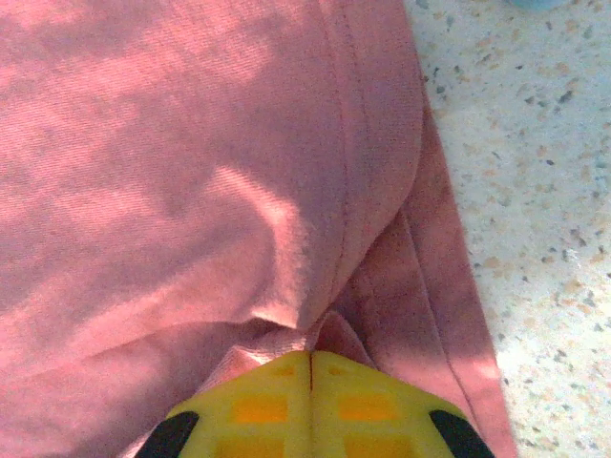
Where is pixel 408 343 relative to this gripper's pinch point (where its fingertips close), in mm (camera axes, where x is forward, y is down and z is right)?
(14, -3, 28)

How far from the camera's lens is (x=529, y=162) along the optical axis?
0.311 feet

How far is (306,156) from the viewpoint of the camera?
0.293 feet

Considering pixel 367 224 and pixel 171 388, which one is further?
pixel 171 388

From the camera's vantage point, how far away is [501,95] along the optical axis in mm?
93

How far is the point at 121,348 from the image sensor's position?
0.13 m

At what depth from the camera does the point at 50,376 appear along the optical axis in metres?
0.14

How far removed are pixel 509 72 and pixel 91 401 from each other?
0.17m

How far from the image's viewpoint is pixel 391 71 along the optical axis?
0.285ft

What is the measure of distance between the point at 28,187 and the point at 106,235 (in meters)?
0.03

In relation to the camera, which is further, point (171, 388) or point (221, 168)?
point (171, 388)

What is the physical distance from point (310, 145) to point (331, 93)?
1.4 cm

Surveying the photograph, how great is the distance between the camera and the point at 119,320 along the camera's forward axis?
0.379 ft

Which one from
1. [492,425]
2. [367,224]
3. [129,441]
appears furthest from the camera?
[129,441]

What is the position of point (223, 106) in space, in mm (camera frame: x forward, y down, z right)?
(105, -36, -23)

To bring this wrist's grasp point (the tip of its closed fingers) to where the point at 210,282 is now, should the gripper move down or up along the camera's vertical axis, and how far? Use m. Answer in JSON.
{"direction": "up", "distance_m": 0.020}

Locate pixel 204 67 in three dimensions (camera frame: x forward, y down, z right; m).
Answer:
(0.104, -0.046, -0.029)

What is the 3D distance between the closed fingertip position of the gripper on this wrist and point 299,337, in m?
0.009

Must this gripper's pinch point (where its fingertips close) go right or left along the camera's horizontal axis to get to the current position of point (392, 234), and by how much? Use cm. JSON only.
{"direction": "right", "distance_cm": 2.2}

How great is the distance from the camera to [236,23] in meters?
0.10

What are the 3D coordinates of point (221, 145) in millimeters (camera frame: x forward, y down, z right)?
(105, -25, -24)

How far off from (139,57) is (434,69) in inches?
3.23

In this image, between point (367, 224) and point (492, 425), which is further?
point (492, 425)

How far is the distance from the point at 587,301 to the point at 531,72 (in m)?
0.06

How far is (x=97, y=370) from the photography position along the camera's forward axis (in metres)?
0.13

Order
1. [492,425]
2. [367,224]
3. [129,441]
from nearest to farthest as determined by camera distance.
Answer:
[367,224] < [492,425] < [129,441]
